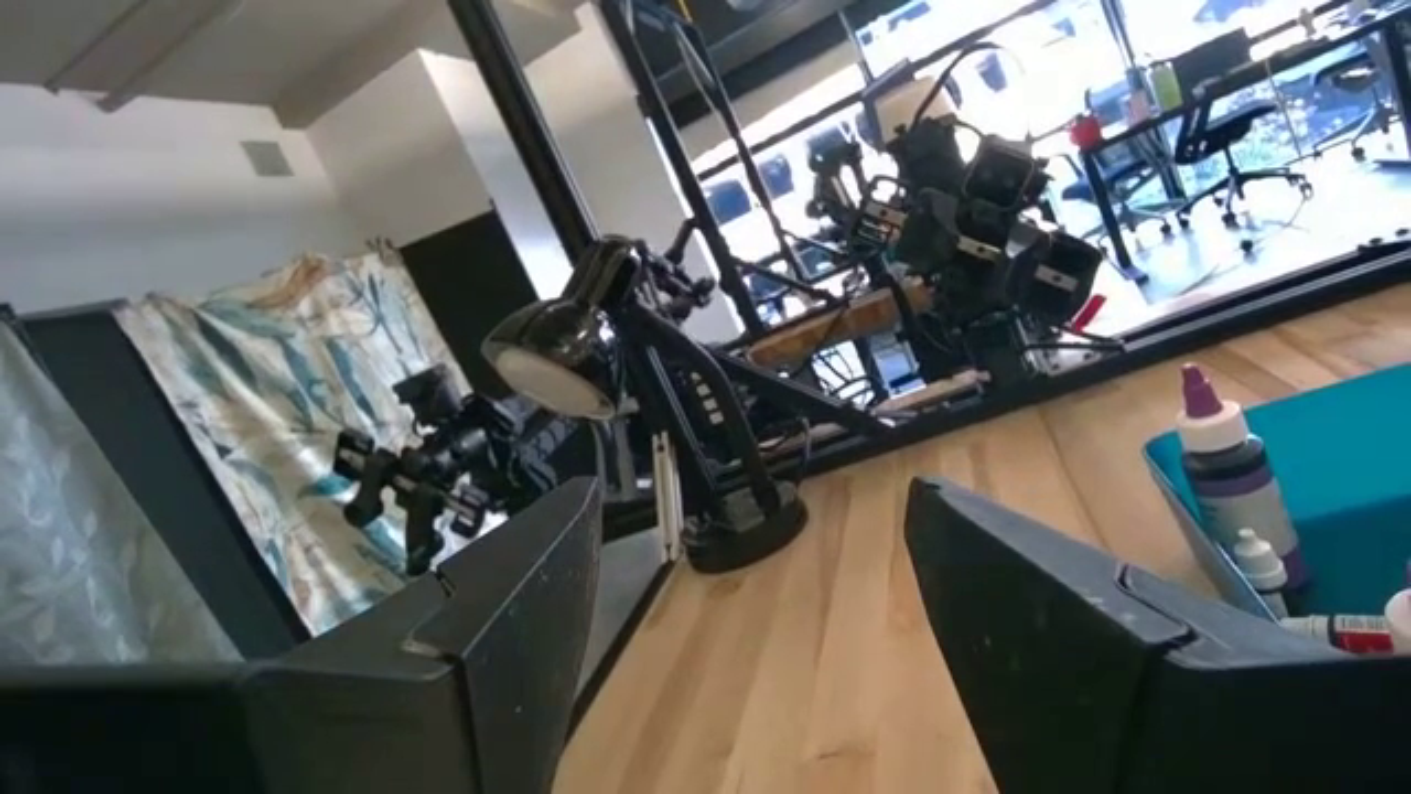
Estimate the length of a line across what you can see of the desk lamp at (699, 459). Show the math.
Real size ≈ 30.3 cm
Opposite edges: (560, 295), (776, 549)
Size in the image = sqrt((776 - 560)^2 + (549 - 295)^2) = 333 px
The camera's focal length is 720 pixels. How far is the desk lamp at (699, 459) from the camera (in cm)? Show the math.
Depth = focal length * real size / size in the image = 720 * 30.3 / 333 = 65.5 cm
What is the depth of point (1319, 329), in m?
0.606
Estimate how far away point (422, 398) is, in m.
0.898
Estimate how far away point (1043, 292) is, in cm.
56.1
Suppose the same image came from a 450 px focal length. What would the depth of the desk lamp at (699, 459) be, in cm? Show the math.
Depth = focal length * real size / size in the image = 450 * 30.3 / 333 = 40.9 cm
